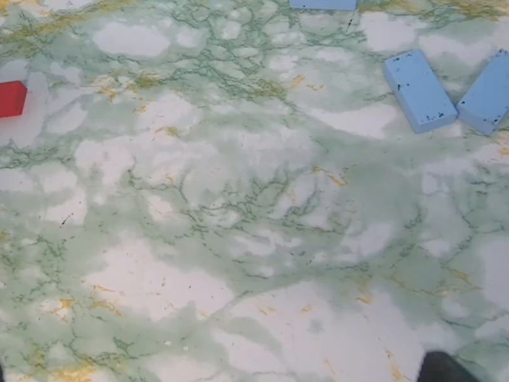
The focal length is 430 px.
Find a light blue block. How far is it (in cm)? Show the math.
Location: (426, 105)
Opposite edges: (400, 55), (438, 127)
Size in the image = √((438 - 400)² + (127 - 55)²) = 81 px
Real size ≈ 6.3 cm
Distance from the camera = focal length × real size / size in the image = 430 × 6.3 / 81 = 33.4 cm
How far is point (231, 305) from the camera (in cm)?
29.5
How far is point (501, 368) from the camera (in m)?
0.253
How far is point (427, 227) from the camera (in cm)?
29.6
